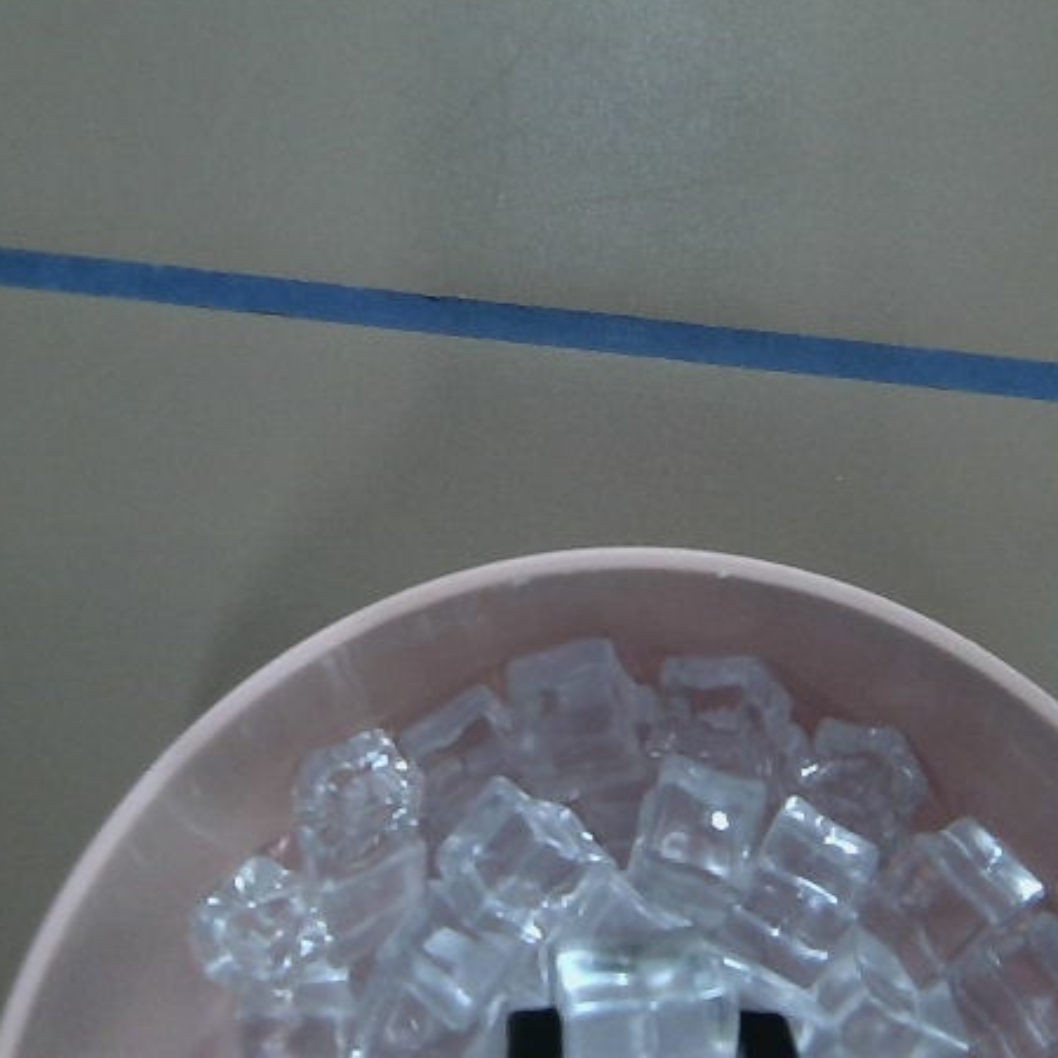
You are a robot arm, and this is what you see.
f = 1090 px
Is the ice cube at (701, 812) wider than 9 millimetres across? Format: JSON

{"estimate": true}

To reach the pink bowl at (111, 986), does the ice cube at (701, 812) need to go left or right, judging by the image? Format: JSON

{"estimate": "left"}

Determine whether the ice cube at (701, 812) is down or up from the pink bowl at (111, 986) in the image. Format: JSON

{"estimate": "up"}

